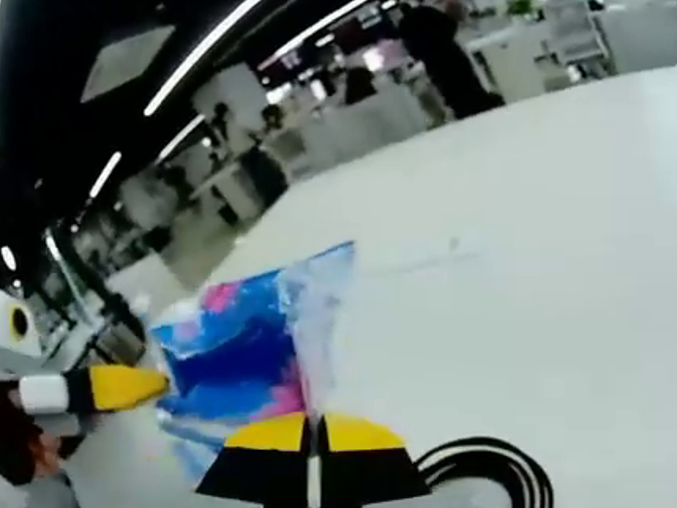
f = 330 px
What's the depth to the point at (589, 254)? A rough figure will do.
~293 mm

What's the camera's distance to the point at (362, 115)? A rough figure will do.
~1079 mm

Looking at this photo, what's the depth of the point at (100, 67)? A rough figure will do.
~2200 mm

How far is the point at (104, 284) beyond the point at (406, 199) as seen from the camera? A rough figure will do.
~97 mm

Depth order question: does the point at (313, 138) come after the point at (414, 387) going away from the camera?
Yes

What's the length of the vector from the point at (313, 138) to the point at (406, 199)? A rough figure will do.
~680 mm

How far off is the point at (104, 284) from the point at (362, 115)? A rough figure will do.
~960 mm

